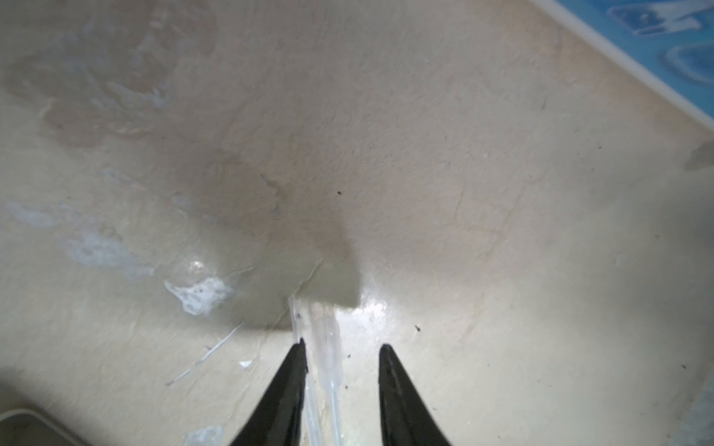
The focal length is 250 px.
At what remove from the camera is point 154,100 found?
75mm

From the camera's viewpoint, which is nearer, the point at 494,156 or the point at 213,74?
the point at 213,74

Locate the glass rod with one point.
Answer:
(295, 319)

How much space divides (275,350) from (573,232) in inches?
5.97

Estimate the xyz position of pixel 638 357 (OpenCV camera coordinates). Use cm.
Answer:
(19.7, 8.8, 16.6)

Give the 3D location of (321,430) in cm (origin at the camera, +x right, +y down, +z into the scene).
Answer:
(-1.1, 10.2, 12.6)

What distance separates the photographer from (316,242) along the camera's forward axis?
97 mm

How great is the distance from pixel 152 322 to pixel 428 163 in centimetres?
11.9

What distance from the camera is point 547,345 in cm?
14.4

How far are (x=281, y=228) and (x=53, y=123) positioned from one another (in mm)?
70

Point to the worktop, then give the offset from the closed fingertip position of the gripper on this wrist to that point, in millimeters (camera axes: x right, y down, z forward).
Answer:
(463, 193), offset (52, -60, 11)

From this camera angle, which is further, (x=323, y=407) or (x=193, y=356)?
(x=323, y=407)

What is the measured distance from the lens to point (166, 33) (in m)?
0.07

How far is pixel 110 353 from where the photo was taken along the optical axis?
93 millimetres

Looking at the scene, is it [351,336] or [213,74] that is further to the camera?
[351,336]

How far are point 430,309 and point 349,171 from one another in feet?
0.24

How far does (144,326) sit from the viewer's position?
0.305ft

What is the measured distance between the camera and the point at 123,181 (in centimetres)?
7.9

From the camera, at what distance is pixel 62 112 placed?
0.233ft
